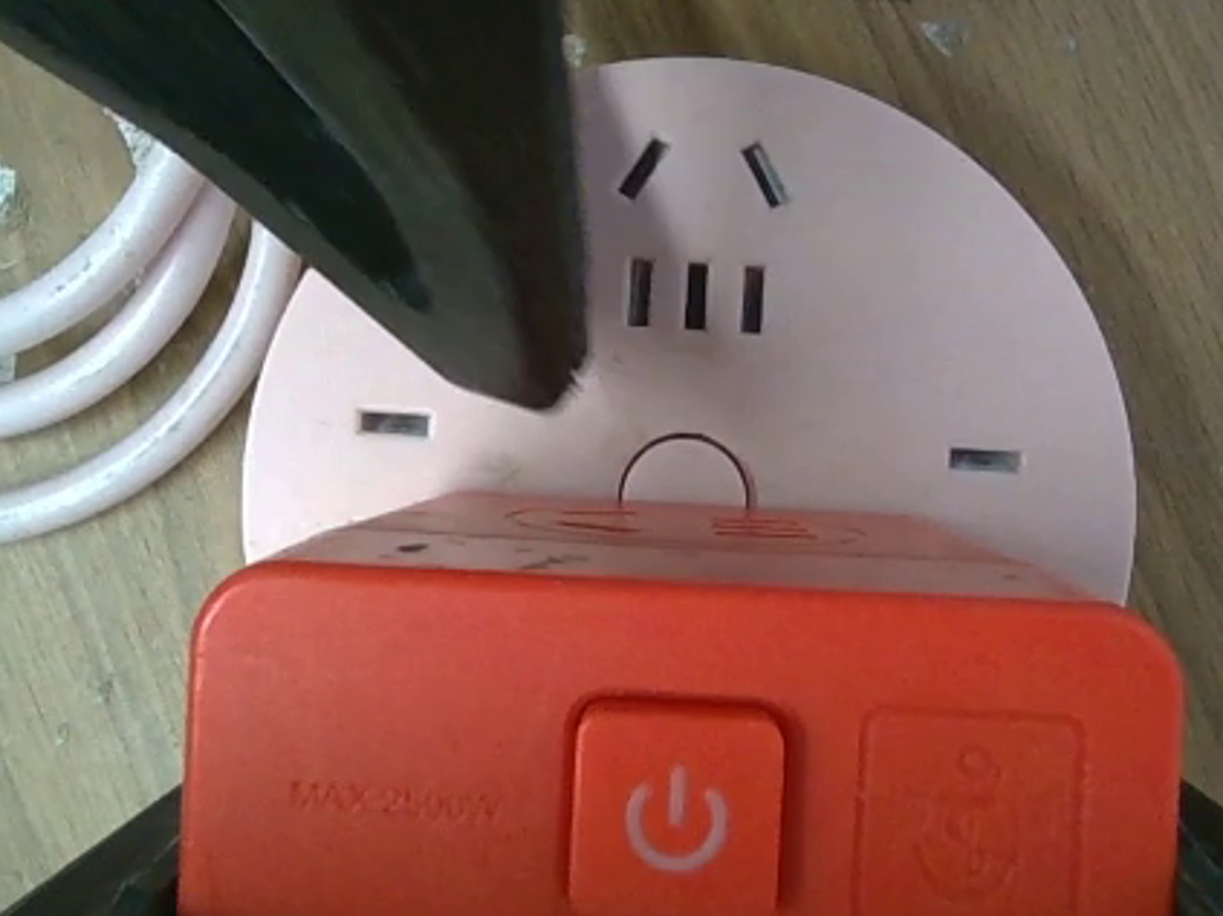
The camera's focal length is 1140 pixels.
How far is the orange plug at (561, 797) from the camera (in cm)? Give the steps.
True size ≈ 5.9 cm
Edge pixels: (186, 797), (1175, 797)
Apparent size = 1175 - 186 = 989 px
Depth = focal length · true size / apparent size = 1140 · 5.9 / 989 = 6.8 cm
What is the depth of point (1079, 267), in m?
0.155
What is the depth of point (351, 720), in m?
0.068
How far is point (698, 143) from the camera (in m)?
0.127
